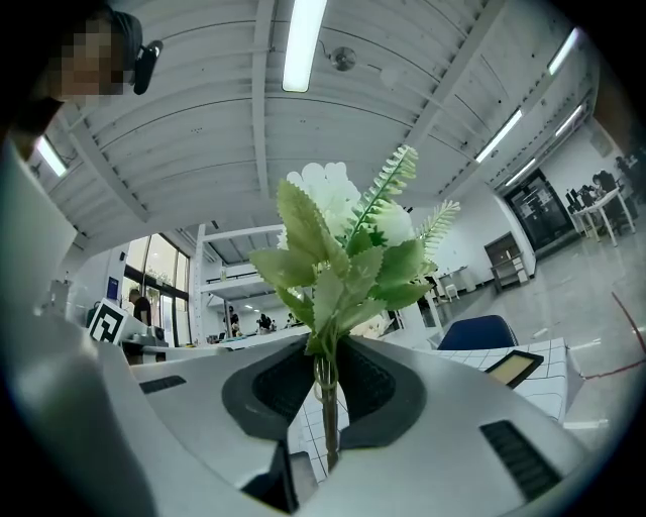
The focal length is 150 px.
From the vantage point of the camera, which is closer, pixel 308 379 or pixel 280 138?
pixel 308 379

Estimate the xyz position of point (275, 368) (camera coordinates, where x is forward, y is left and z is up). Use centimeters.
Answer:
(6.1, 2.4, -5.1)

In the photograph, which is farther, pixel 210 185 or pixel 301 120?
pixel 210 185

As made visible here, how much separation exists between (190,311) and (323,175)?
727.5 cm

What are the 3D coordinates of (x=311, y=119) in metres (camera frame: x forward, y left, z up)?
(1.312, 0.150, 1.523)

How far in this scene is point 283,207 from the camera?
3.43 inches

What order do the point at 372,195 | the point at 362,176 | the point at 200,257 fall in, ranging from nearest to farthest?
1. the point at 372,195
2. the point at 200,257
3. the point at 362,176

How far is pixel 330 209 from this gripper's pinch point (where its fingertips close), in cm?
9.0

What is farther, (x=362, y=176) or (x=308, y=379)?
(x=362, y=176)

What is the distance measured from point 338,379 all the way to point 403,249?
0.100 meters

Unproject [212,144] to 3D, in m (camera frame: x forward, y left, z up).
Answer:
(1.194, 1.222, 1.245)

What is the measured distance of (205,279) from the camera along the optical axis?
4.995 meters

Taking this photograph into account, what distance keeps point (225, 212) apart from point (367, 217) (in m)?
2.552

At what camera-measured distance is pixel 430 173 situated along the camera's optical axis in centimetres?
240.6

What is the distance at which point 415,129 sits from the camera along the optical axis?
4.888 feet

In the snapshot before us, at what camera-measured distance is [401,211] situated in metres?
0.103

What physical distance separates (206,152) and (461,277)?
6.011 m

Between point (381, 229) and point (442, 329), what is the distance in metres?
1.749

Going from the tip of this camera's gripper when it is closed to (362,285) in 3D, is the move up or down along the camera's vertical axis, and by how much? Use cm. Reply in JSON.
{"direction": "up", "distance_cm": 3.8}

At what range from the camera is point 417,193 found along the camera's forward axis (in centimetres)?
291.6

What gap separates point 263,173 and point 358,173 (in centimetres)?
143.3

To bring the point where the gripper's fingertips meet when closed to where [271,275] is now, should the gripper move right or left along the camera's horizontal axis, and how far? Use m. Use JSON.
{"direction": "left", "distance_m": 0.026}

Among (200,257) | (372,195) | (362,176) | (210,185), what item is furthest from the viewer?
(362,176)

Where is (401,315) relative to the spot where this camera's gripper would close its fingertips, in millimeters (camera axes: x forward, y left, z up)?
(1703, -1001, -681)

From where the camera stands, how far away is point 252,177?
1.770 m

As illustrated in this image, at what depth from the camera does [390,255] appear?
0.325ft

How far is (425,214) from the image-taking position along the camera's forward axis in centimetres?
378.9
